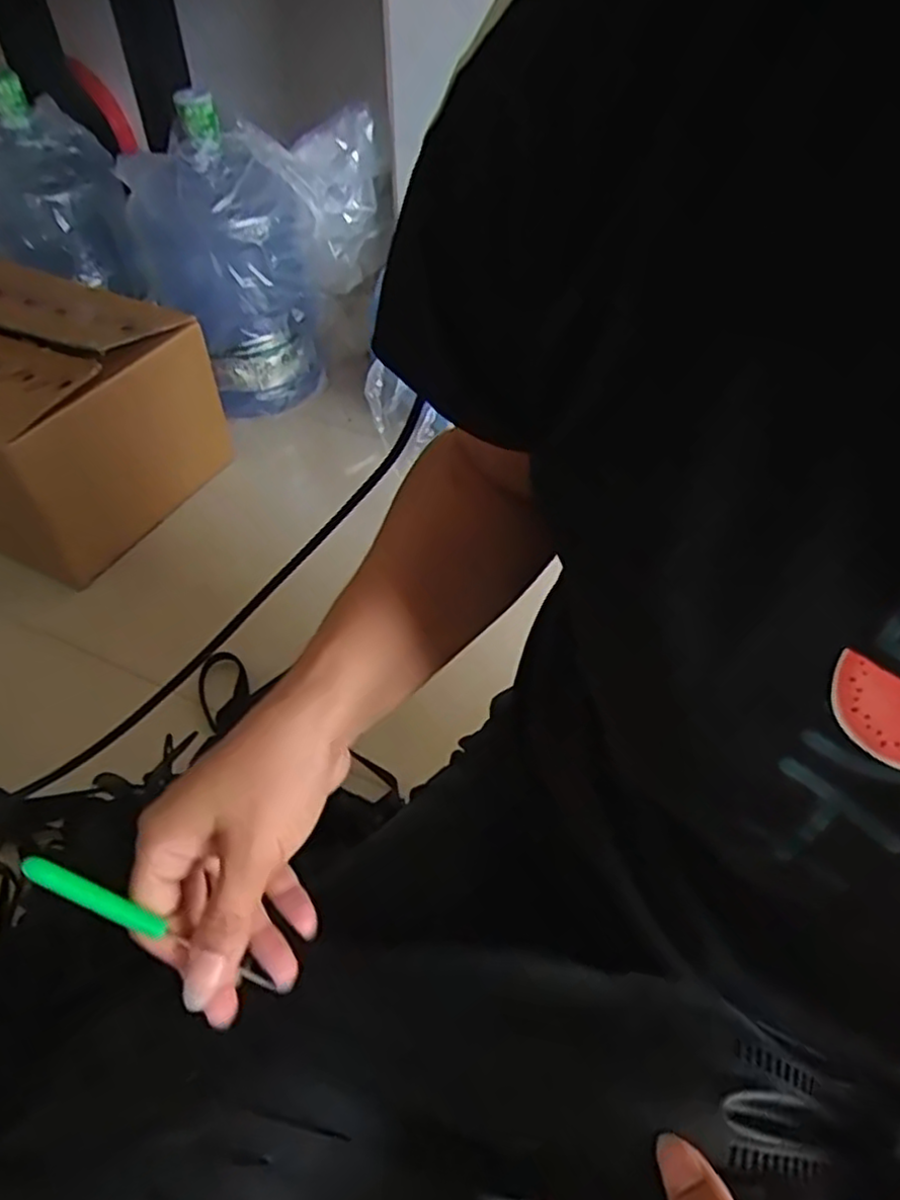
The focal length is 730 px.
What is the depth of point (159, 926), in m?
0.30
